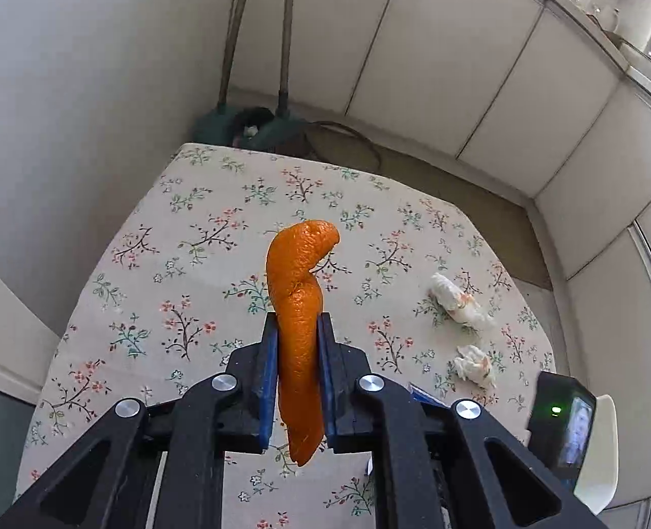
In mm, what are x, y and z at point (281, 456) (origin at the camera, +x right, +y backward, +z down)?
(-33, -222, 159)

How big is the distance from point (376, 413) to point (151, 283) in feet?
0.86

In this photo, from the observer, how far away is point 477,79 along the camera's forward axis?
0.70 metres

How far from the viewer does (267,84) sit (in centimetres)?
79.9

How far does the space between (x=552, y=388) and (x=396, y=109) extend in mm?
880

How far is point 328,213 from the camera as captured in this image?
1.196 ft

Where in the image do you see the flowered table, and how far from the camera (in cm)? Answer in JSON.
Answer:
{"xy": [199, 270], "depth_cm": 28.7}

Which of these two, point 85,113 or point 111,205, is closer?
point 85,113

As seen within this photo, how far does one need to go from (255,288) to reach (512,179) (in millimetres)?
1058

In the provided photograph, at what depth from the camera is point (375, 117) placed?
0.87 meters

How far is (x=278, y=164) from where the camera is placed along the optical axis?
38.6cm

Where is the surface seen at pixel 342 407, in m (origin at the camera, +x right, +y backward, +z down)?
(0.005, -0.071, 0.035)

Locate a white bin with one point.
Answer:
[600,464]

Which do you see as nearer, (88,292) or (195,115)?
(88,292)

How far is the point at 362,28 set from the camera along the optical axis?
64.1cm

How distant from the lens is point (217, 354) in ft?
0.83

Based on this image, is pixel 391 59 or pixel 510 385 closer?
pixel 510 385

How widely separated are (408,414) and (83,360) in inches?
10.60

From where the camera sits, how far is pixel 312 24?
0.64 metres
